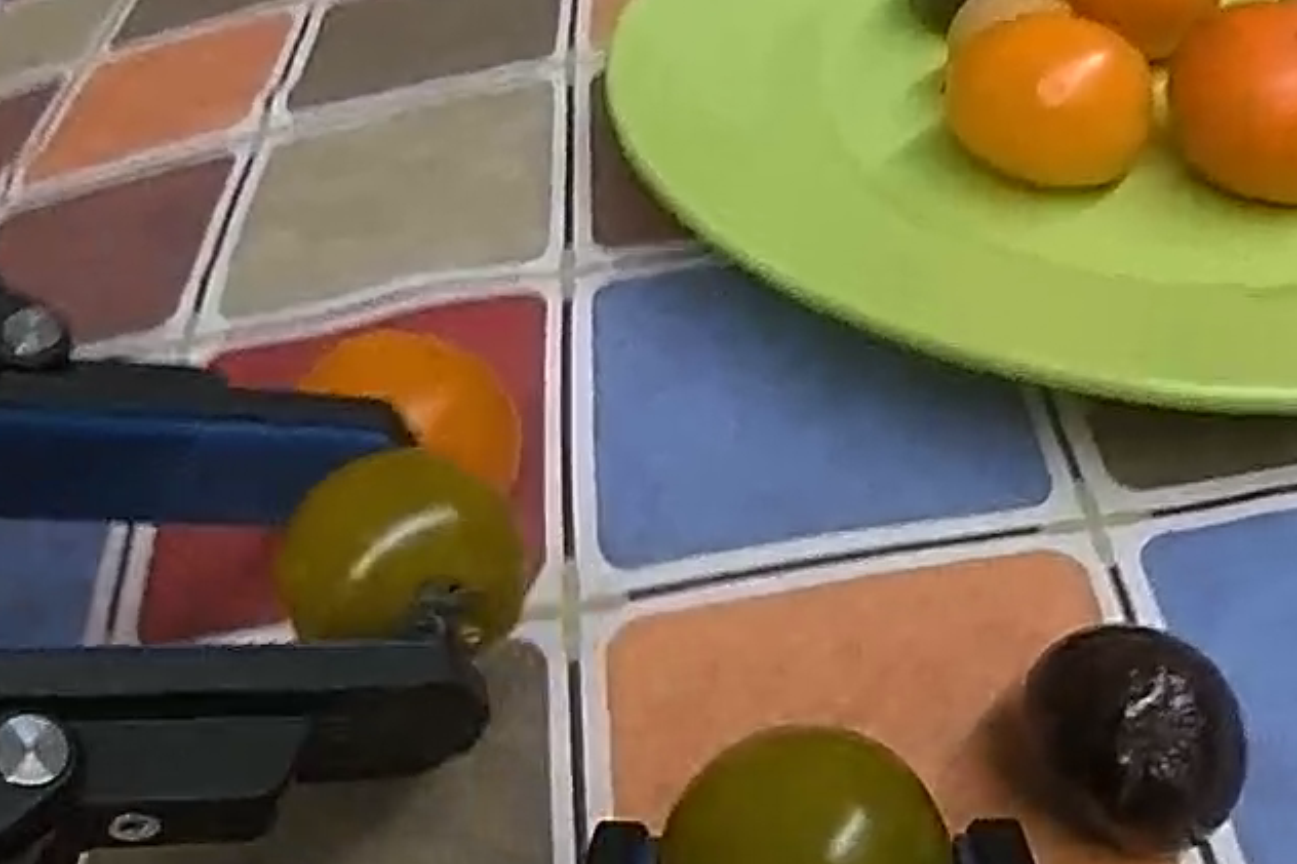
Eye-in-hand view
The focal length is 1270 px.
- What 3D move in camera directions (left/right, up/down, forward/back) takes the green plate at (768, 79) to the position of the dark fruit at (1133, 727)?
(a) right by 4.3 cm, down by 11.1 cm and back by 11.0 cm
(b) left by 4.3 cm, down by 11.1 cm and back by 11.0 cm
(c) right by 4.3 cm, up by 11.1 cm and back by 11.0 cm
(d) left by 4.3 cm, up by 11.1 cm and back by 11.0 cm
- (a)
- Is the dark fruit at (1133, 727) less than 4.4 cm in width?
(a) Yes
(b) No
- (a)
